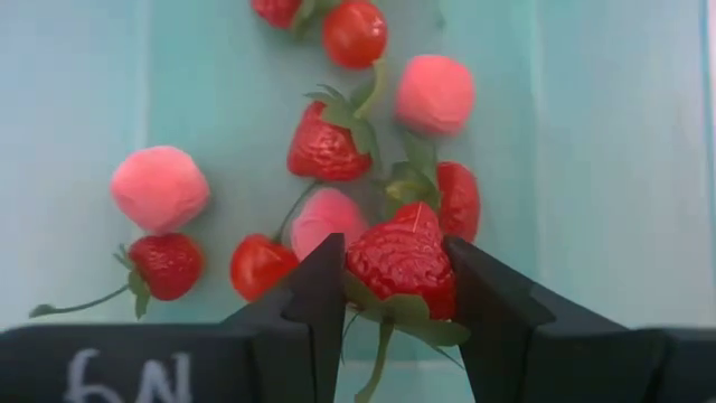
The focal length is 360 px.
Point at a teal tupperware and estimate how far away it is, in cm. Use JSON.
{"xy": [132, 74], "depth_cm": 14.8}
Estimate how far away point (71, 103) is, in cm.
14.6
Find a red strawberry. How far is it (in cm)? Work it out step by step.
Location: (398, 262)
Edge pixels: (362, 281), (446, 256)
Apparent size = √((446 − 362)² + (281 − 256)²) = 88 px
True size ≈ 2.3 cm
Distance = focal length × true size ÷ apparent size = 360 × 2.3 ÷ 88 = 9.4 cm
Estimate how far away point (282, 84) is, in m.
0.151
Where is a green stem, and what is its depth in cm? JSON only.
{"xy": [43, 309], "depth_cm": 14.2}
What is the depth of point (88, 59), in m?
0.148
